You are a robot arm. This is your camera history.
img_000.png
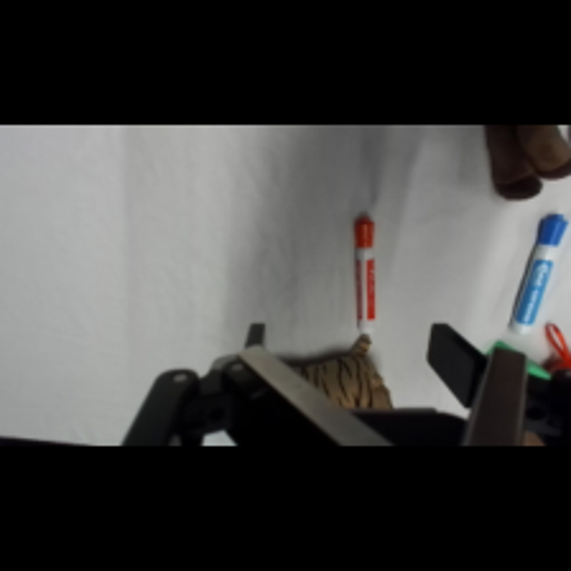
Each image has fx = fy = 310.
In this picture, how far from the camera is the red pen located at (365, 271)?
around 31.3 centimetres
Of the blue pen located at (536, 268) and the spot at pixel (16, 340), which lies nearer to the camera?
the blue pen located at (536, 268)
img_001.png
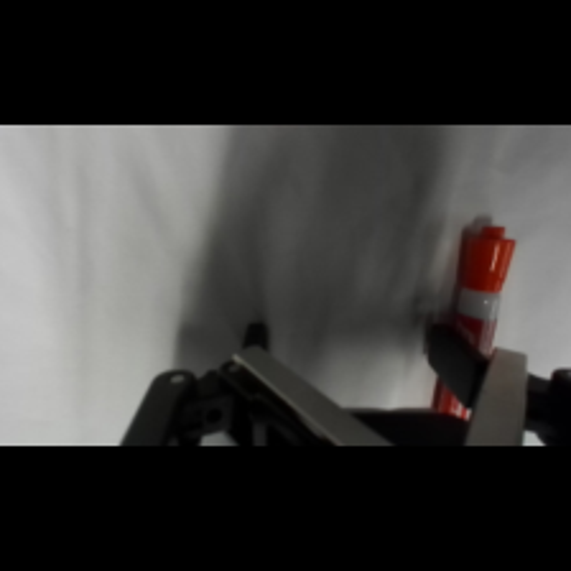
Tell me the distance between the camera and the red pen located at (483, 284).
around 13.8 centimetres
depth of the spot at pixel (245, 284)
around 14.3 centimetres
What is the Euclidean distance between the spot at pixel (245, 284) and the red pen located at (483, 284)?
around 10.7 centimetres
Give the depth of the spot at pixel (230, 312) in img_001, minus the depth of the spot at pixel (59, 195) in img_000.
-16.4 centimetres
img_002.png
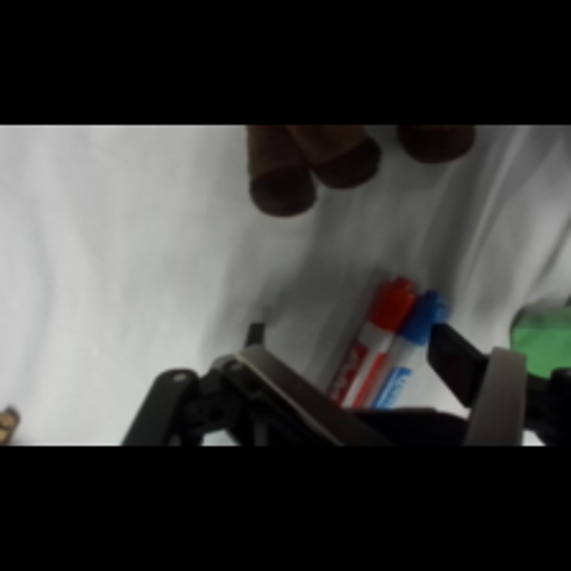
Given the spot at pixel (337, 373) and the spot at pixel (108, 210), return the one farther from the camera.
the spot at pixel (337, 373)
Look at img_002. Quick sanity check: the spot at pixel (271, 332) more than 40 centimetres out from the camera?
no
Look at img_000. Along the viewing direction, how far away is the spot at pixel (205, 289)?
around 33.8 centimetres
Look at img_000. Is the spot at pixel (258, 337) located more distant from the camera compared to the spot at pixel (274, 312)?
no
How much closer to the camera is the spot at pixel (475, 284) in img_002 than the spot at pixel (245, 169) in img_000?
12.9 centimetres
